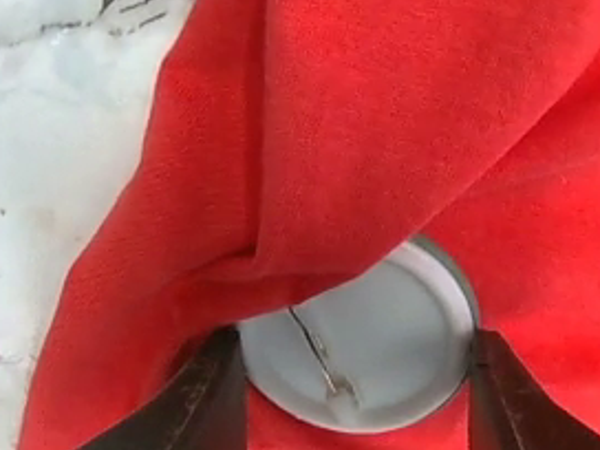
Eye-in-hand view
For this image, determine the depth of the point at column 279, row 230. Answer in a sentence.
The point at column 279, row 230 lies at roughly 137 mm from the camera.
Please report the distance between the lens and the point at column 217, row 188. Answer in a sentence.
The distance from the camera to the point at column 217, row 188 is 137 mm.
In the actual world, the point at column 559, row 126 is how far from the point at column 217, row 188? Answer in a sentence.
The distance from the point at column 559, row 126 to the point at column 217, row 188 is 54 mm.
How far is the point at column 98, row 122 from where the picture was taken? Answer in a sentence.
Relative to the camera, the point at column 98, row 122 sits at a depth of 136 mm.
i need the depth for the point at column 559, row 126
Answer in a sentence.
The distance between the lens and the point at column 559, row 126 is 133 mm.
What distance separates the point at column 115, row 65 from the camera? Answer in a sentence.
Along the camera's viewing axis, the point at column 115, row 65 is 132 mm out.
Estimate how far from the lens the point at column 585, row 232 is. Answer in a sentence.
The distance from the camera to the point at column 585, row 232 is 143 mm.
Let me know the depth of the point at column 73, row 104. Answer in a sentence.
The point at column 73, row 104 lies at roughly 135 mm from the camera.
